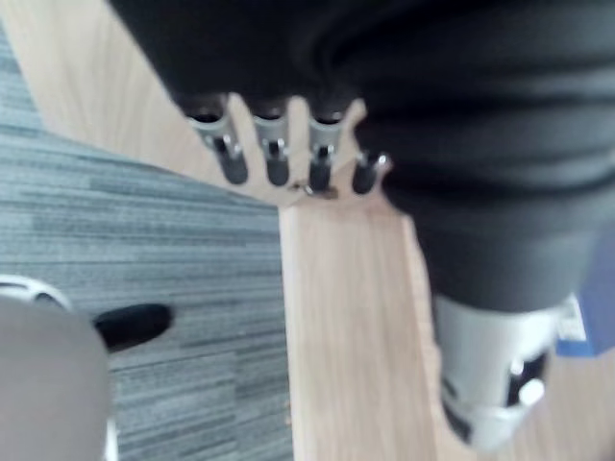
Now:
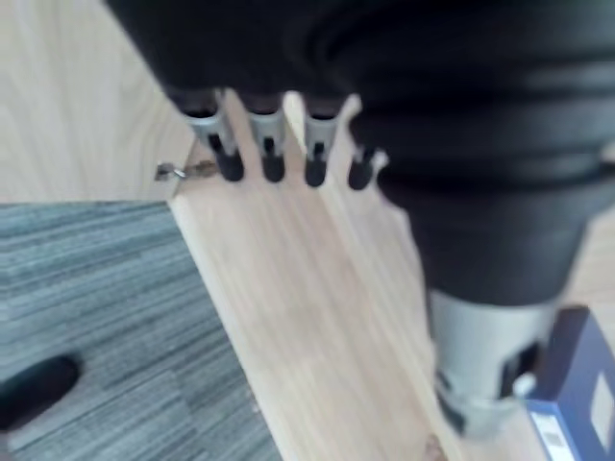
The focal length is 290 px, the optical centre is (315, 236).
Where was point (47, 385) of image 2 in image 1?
[144, 326]
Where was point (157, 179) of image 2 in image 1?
[288, 189]
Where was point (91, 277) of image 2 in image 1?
[205, 249]
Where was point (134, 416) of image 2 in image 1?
[193, 381]
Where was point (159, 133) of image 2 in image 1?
hidden
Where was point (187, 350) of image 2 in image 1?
[252, 341]
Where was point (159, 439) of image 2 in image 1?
[204, 411]
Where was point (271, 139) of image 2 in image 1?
on the gripper
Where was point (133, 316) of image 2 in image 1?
[222, 294]
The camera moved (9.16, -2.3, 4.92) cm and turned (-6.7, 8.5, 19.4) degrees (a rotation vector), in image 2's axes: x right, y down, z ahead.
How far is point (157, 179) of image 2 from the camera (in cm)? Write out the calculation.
Match in image 1: (288, 189)
Lens distortion: small
Without the rotation = (288, 189) rotated by (6.7, -8.5, -19.4) degrees = (222, 172)
Disparity in x = 222 - 157 = 65 px
Pixels from centre = 222 - 315 = -93 px
Depth = (focal length * move right - pixels from centre * move ahead) / disparity = (290 * 9.16 - (-93) * 4.92) / 65 = (2656.4 - (-457.56)) / 65 = 3113.96 / 65 = 47.9 cm
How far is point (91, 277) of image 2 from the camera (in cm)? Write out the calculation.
Match in image 1: (205, 249)
Lens distortion: small
Without the rotation = (205, 249) rotated by (6.7, -8.5, -19.4) degrees = (160, 261)
Disparity in x = 160 - 91 = 69 px
Pixels from centre = 160 - 315 = -155 px
Depth = (focal length * move right - pixels from centre * move ahead) / disparity = (290 * 9.16 - (-155) * 4.92) / 69 = (2656.4 - (-762.6)) / 69 = 3419 / 69 = 49.6 cm
